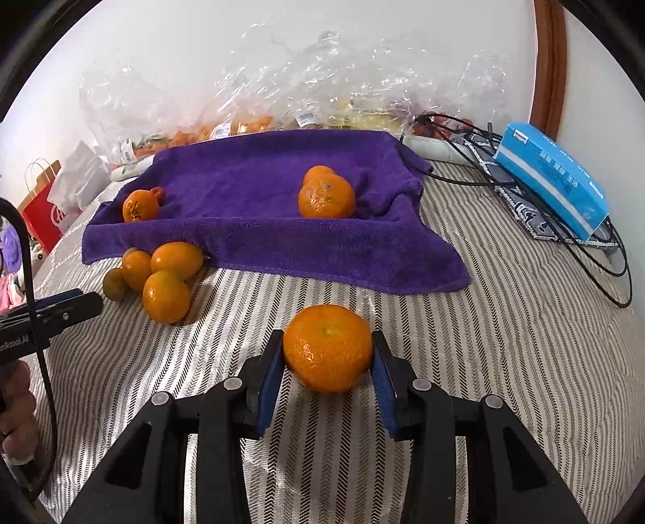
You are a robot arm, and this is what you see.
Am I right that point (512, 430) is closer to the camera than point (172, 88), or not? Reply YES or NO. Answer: YES
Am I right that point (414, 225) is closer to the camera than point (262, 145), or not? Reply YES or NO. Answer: YES
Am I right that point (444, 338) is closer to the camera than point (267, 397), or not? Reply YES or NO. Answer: NO
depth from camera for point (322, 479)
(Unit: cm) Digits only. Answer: 8.4
